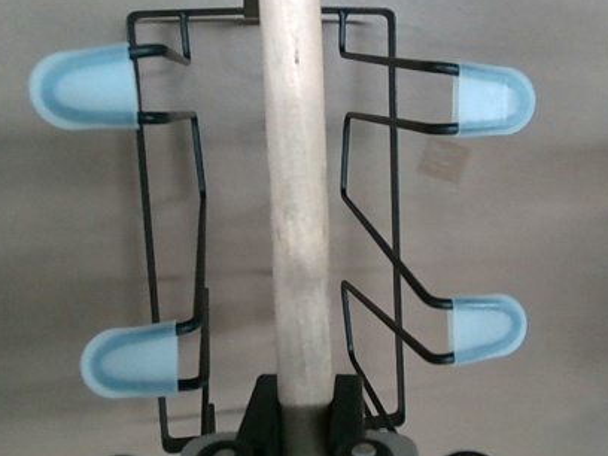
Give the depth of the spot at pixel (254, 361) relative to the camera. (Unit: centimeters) Maybe 36.2cm.
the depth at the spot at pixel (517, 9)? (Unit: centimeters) Around 33.0cm.
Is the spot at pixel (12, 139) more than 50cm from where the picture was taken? no
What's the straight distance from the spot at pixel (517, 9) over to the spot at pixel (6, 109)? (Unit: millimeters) It's about 289mm.
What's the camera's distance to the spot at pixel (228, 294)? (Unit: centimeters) It's about 34.7cm away.
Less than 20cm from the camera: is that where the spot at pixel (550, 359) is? no
